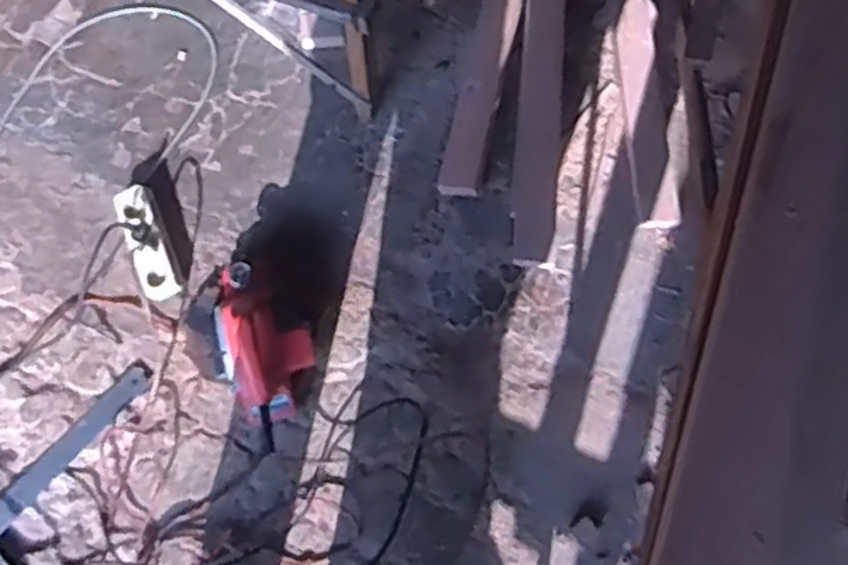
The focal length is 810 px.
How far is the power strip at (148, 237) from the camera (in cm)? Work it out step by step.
Edges: (129, 187), (168, 301)
True size: about 20.7 cm
Size in pixels = sqrt((168 - 129)^2 + (301 - 187)^2) = 120 px
Depth = focal length * true size / size in pixels = 810 * 20.7 / 120 = 139.7 cm
